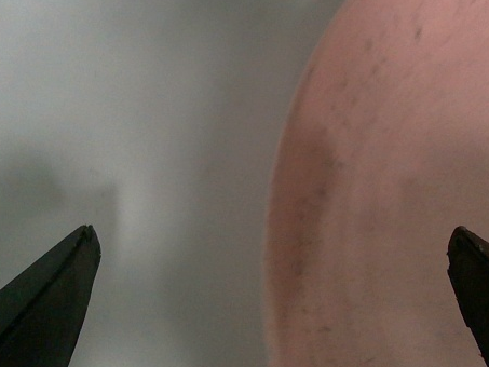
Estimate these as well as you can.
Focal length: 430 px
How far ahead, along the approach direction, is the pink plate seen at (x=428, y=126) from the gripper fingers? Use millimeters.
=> Looks like 39 millimeters.
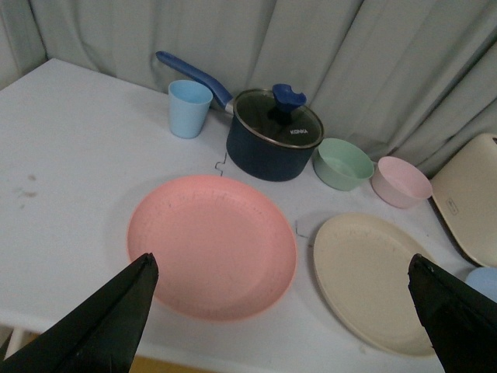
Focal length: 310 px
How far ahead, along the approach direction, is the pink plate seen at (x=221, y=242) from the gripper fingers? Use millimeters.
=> Looks like 261 millimeters.
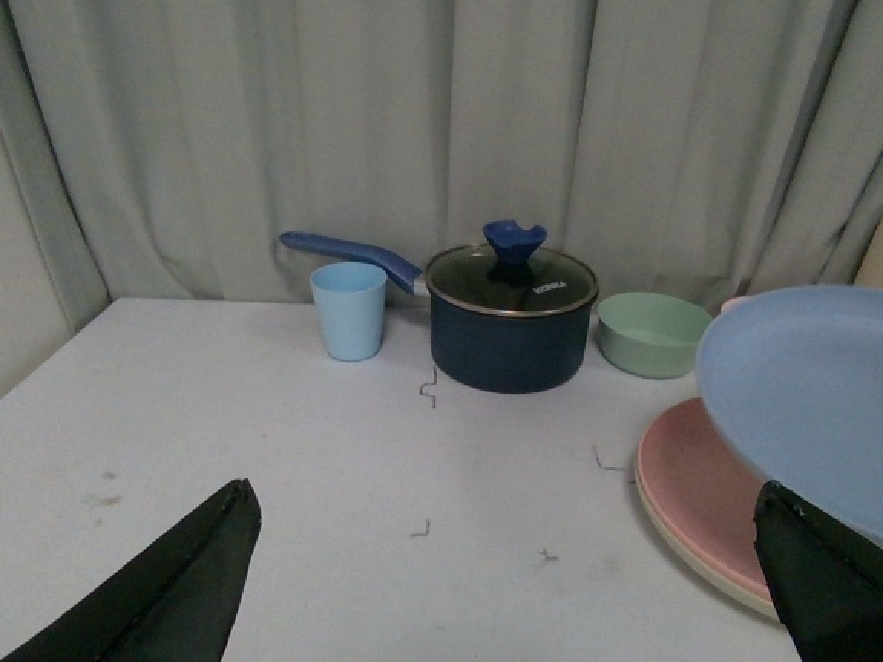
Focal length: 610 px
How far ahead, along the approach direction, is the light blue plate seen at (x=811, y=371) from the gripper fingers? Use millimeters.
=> Looks like 272 millimeters.
